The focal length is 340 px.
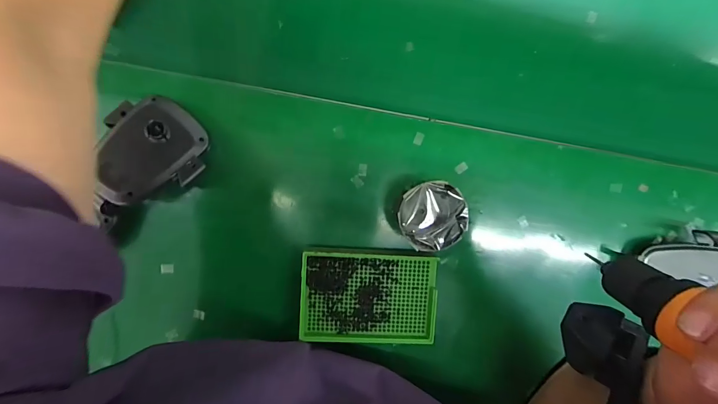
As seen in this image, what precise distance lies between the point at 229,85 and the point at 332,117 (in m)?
0.11

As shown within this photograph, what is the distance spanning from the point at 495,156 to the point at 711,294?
239 millimetres

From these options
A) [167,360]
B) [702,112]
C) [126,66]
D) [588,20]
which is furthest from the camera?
[702,112]

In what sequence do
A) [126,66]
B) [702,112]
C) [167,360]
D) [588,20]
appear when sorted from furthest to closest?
[702,112] → [588,20] → [126,66] → [167,360]

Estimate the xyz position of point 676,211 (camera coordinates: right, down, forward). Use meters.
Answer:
(0.349, 0.010, 0.377)

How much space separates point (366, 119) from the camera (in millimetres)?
349

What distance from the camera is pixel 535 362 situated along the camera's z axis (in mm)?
350

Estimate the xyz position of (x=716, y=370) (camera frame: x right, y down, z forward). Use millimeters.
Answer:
(135, 64, 130)

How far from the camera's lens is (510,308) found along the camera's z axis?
1.212ft

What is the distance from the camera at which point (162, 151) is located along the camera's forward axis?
306 mm

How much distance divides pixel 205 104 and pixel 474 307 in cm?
35.8

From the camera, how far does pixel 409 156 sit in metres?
0.36

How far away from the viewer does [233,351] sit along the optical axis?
9.99 inches

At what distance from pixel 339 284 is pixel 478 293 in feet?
0.52

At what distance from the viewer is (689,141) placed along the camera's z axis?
619 mm

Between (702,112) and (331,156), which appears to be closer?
(331,156)

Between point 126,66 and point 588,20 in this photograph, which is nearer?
point 126,66

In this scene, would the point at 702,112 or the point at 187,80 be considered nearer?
the point at 187,80

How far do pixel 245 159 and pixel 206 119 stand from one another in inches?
2.08

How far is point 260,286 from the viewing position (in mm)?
379

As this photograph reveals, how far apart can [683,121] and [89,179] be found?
33.07 inches

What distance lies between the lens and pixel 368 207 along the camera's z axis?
0.36m

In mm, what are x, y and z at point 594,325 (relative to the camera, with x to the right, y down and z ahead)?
(144, 76, 210)
